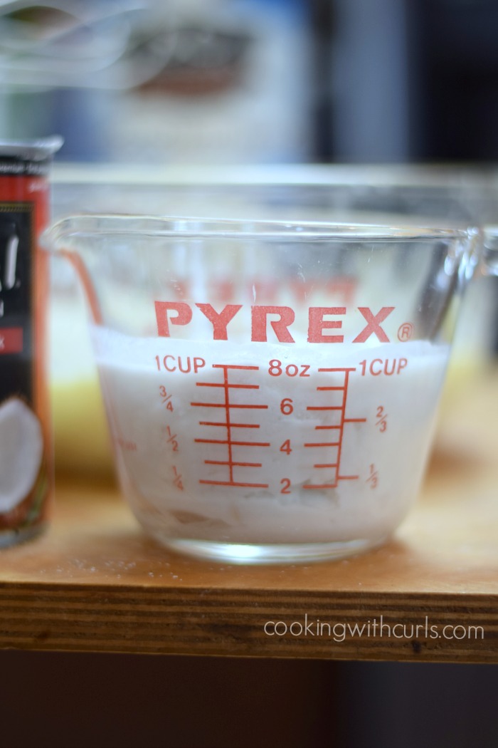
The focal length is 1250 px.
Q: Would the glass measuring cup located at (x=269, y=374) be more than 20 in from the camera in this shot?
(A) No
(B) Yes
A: A
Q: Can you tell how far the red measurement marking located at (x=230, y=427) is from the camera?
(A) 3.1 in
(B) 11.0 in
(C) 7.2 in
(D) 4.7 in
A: B
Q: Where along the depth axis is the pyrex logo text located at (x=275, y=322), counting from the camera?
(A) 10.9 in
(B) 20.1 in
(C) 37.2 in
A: A
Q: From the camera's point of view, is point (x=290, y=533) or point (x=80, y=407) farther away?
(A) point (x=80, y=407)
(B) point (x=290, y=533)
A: A
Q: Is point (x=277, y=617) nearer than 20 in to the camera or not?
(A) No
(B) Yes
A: B
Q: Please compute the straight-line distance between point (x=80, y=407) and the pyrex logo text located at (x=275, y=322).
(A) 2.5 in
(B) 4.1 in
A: B
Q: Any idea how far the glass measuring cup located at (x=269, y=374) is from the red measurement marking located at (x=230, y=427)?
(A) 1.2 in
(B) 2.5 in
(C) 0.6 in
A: C
